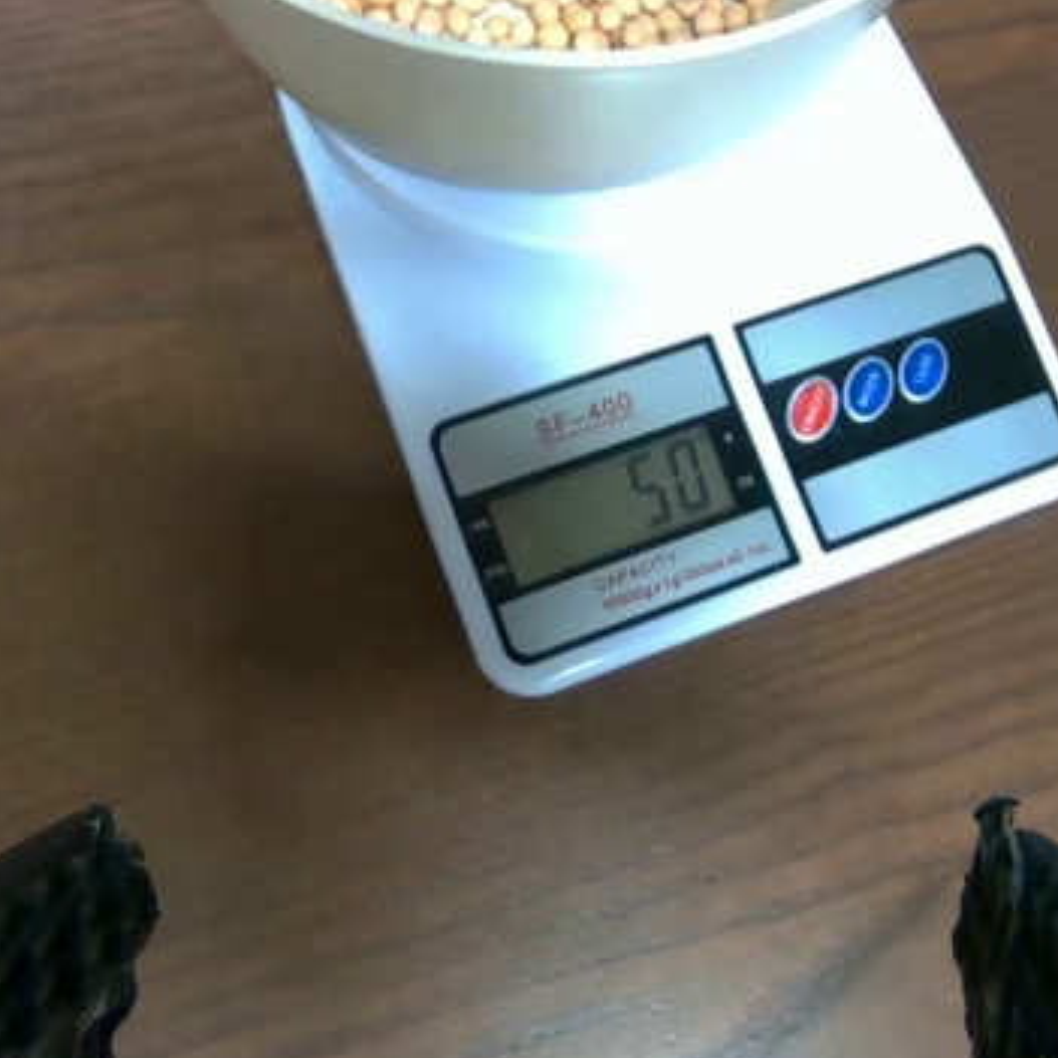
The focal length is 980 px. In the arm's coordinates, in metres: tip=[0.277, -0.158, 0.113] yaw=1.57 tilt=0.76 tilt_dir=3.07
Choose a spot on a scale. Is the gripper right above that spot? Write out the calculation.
Scale: at (718, 372)
Spot straight below the gripper: (520, 859)
Gap right in the picture ≈ 0.042 m
Gap up in the picture ≈ 0.106 m
Picture right, in the arm's axes = (cos(yaw), sin(yaw)) = (cos(1.57), sin(1.57)) = (0.001, 1.000)
Picture up, in the arm's axes = (-sin(yaw), cos(yaw)) = (-1.000, 0.001)
Move = gap right × picture right + gap up × picture up = 0.042 × (0.001, 1.000) + 0.106 × (-1.000, 0.001) = (-0.106, 0.042) m
New position = tip + move = (0.277, -0.158) + (-0.106, 0.042) = (0.171, -0.116) m
Distance to move = √((-0.106)² + 0.042²) = 0.114 m
Lined up (within 0.02 m)? 0.114 ≥ 0.02, so no
